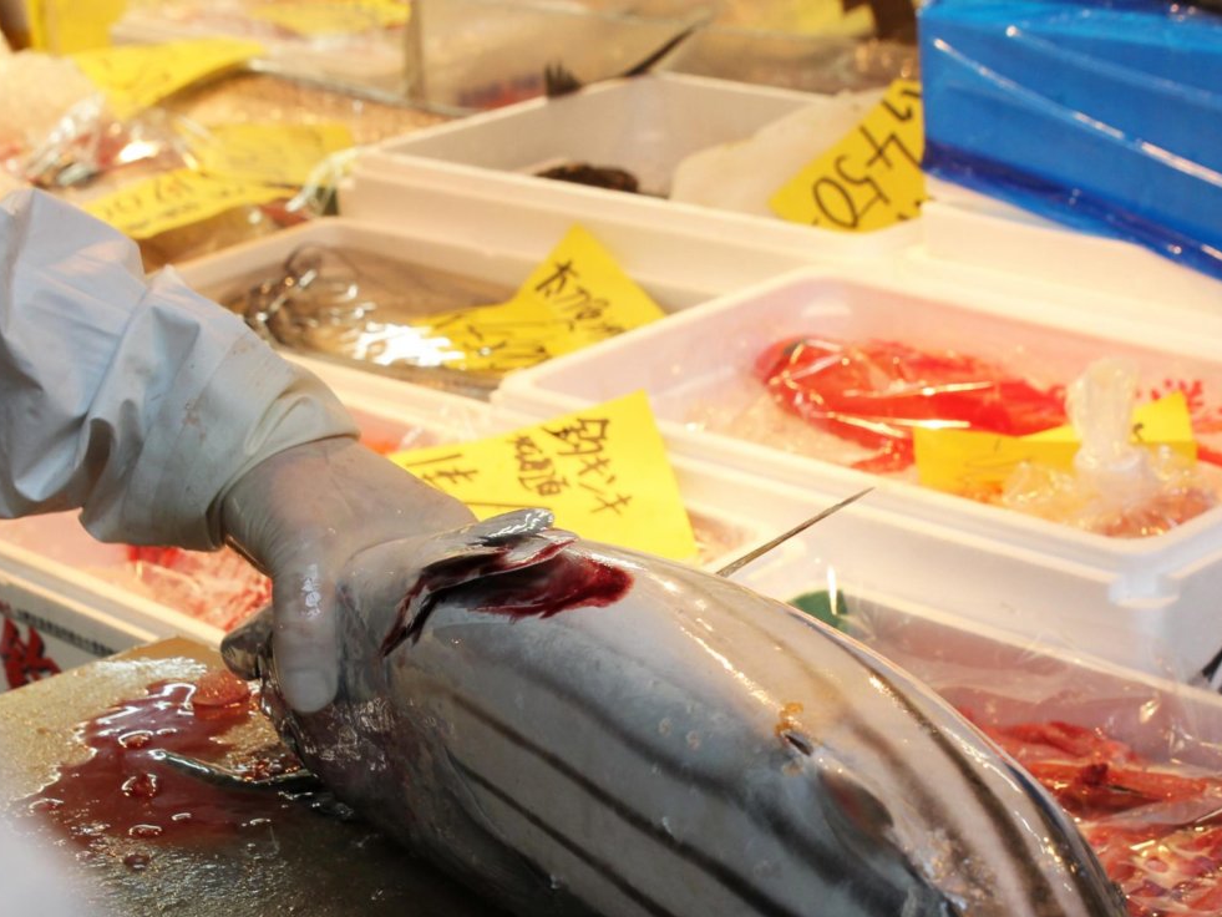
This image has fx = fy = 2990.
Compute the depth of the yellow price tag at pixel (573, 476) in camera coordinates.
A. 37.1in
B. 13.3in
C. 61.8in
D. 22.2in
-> C. 61.8in
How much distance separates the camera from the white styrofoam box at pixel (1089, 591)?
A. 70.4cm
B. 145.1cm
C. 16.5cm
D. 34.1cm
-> B. 145.1cm
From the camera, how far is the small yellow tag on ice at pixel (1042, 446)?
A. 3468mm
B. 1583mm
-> B. 1583mm
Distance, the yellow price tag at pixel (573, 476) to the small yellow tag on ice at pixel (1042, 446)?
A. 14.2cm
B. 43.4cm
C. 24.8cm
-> C. 24.8cm
